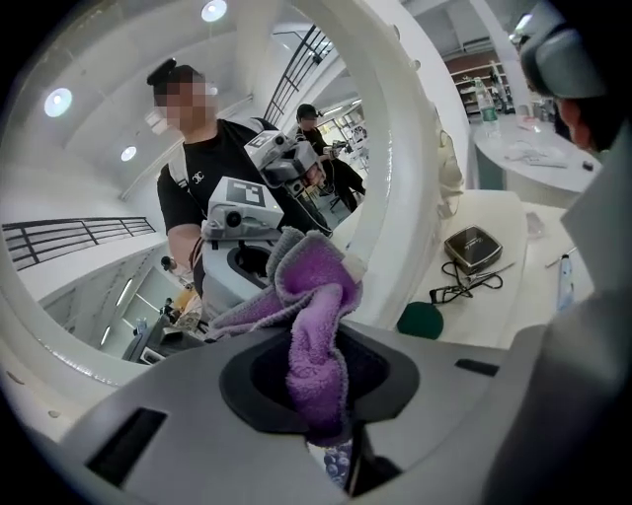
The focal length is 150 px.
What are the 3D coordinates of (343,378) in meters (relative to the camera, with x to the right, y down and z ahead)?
(0.016, 0.071, 0.067)

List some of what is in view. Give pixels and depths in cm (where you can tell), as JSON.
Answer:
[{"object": "glass", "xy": [108, 207]}, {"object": "cloth", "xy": [319, 331], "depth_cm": 7.8}, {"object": "dark compact", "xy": [472, 249]}]

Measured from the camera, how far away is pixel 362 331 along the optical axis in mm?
82

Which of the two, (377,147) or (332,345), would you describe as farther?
(377,147)

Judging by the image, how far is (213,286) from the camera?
0.10 metres

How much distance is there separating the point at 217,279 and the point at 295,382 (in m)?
0.08

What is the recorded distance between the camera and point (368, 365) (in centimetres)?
6.4

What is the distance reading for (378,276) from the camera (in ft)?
0.38

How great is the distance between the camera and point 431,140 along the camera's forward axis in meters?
0.11

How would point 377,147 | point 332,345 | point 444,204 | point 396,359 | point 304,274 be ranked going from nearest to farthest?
point 396,359 → point 332,345 → point 304,274 → point 377,147 → point 444,204

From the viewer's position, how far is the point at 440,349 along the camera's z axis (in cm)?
5.0

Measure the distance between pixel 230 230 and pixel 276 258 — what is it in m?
0.07

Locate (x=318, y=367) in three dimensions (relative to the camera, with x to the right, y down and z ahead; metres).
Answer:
(0.002, 0.062, 0.067)

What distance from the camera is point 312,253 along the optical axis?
10.1cm

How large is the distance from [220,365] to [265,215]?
0.15 m

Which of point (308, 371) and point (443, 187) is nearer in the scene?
point (308, 371)

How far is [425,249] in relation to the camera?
0.12m

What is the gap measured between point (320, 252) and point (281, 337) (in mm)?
59
